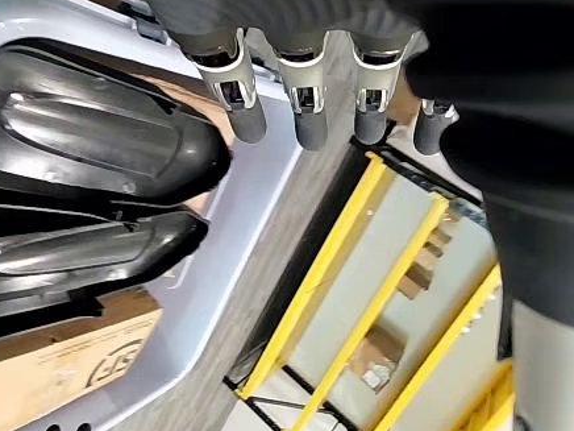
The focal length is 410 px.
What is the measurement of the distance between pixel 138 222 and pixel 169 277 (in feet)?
0.42

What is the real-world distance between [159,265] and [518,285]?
0.47 metres

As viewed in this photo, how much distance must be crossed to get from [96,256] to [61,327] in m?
0.09

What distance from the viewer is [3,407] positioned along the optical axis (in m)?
0.43

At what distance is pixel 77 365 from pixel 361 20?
50.9 centimetres

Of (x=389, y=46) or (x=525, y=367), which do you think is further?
(x=389, y=46)

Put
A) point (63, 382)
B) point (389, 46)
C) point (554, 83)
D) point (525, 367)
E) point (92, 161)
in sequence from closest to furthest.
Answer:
point (554, 83)
point (525, 367)
point (389, 46)
point (92, 161)
point (63, 382)

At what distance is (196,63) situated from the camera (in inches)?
5.38

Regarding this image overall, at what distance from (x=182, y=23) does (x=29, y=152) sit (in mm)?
299

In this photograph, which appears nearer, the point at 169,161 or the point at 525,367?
the point at 525,367

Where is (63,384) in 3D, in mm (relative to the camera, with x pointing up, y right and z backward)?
(-185, -241, -479)

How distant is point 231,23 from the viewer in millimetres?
93

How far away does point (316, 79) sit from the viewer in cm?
15.6

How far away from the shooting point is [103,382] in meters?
0.53

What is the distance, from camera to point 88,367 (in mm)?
495

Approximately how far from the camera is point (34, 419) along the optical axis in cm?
47.7

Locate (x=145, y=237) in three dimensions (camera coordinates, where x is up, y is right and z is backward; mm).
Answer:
(-25, -151, -468)

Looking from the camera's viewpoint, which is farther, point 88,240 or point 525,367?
point 88,240

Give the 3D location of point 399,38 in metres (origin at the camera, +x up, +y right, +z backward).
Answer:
(0.051, 0.032, -0.117)

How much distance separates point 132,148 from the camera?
15.90 inches

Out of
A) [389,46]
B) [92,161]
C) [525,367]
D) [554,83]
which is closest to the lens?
[554,83]

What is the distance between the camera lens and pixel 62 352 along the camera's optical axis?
455 millimetres

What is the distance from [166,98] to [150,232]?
148 mm
